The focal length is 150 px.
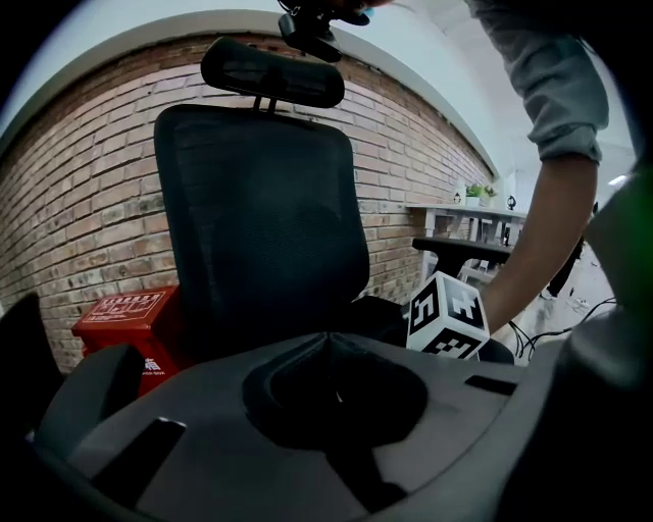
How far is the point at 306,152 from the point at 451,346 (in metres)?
0.506

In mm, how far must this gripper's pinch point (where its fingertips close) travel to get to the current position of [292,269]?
248

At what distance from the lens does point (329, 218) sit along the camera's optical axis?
0.411 metres

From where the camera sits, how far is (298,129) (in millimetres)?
385

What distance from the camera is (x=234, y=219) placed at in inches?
11.24

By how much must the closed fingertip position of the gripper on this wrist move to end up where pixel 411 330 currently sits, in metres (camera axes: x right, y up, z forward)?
(0.088, -0.028, 0.037)

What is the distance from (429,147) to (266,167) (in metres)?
1.113

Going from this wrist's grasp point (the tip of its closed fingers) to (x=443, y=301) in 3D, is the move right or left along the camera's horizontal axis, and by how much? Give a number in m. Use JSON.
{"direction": "right", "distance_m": 0.102}

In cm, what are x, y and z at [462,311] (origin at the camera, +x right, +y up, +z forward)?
(13.0, -5.1, 11.1)

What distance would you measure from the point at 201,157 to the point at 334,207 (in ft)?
1.156

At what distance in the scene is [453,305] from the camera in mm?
115

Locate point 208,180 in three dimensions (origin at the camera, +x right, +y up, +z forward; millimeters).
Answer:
(-241, 160, 256)

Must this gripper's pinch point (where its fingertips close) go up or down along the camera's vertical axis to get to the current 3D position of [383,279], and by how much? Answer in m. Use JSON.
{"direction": "down", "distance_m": 0.075}

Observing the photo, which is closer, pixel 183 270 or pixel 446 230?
pixel 183 270

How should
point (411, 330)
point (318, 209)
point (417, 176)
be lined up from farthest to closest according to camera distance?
1. point (417, 176)
2. point (318, 209)
3. point (411, 330)

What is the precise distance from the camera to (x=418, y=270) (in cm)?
99.6

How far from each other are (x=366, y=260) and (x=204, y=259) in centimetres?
43.0

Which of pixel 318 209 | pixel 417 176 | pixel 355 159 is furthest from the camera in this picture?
pixel 417 176

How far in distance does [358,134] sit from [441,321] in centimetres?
77.2

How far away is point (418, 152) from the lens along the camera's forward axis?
0.762 metres

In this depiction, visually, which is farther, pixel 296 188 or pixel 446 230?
pixel 446 230

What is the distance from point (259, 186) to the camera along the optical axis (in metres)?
0.318

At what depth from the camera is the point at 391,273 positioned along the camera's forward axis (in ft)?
2.807

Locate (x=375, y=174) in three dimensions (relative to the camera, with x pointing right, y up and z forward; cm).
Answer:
(24.4, 39.3, 65.9)

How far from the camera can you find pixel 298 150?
37.6cm

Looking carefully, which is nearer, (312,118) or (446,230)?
(312,118)

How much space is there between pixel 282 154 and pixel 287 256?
269 millimetres
